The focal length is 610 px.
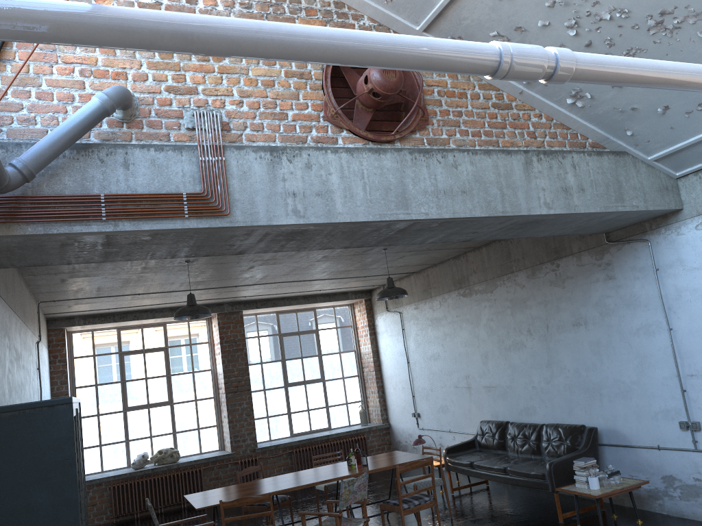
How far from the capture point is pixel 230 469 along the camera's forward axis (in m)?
12.3

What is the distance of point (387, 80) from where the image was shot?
17.2 ft

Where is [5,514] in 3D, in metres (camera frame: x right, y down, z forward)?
(-1.89, 1.38, 3.33)

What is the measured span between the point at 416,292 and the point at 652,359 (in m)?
5.57

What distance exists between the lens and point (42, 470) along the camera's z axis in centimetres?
343

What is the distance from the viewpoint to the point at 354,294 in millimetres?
14059

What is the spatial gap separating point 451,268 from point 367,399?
4.85 metres

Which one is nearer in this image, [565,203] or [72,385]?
[565,203]

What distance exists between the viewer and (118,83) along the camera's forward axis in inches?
185

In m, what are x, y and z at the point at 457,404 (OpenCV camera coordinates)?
(1.96, 2.60, 11.15)

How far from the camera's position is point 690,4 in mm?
4694

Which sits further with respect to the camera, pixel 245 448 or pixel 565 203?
pixel 245 448

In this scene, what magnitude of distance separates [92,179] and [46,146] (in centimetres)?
39

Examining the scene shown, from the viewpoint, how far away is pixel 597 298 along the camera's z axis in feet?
26.1

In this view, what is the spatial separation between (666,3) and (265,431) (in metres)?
11.4

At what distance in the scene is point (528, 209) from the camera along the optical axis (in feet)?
19.3

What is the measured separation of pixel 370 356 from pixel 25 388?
8.29 m

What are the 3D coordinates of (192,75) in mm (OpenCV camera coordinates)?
(-1286, -1526, 4949)

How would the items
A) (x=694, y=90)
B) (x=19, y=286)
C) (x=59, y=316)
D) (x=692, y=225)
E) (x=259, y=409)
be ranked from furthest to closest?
(x=259, y=409) → (x=59, y=316) → (x=19, y=286) → (x=692, y=225) → (x=694, y=90)

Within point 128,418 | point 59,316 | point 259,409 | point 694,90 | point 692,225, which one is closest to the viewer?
point 694,90

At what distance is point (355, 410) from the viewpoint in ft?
47.3

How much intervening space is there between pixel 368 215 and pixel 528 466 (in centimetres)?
480

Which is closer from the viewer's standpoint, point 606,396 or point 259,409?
point 606,396
